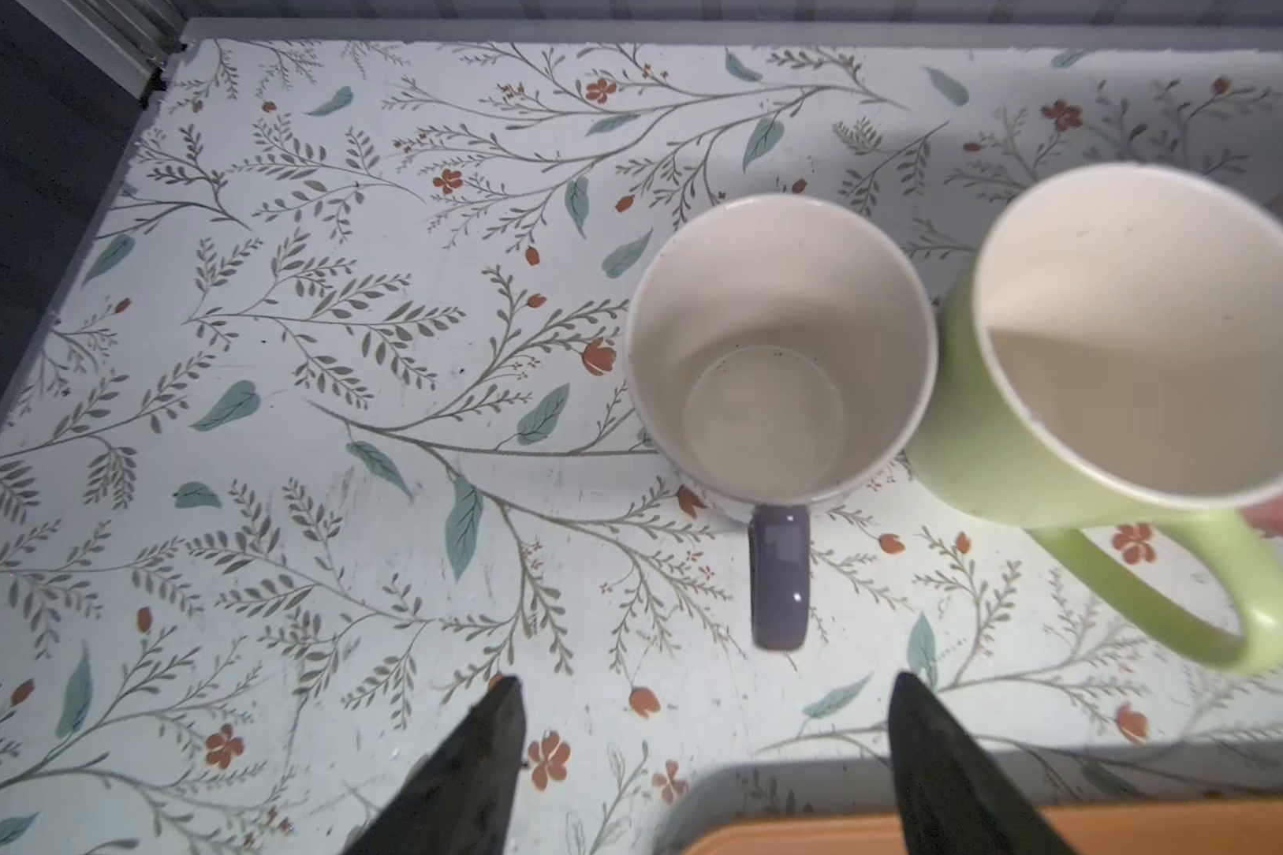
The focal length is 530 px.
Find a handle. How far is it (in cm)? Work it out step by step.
Position in the image: (780, 524)
Endpoints: (779, 506), (779, 650)
Span in the image = 650 - 506 = 144 px
True span ≈ 3.8 cm
Distance = focal length · true span / span in the image = 530 · 3.8 / 144 = 14.0 cm
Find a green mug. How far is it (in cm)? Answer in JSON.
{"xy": [1148, 376], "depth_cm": 16.3}
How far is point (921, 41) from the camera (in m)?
0.29
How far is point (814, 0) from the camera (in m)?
0.31
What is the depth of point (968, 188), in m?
0.26
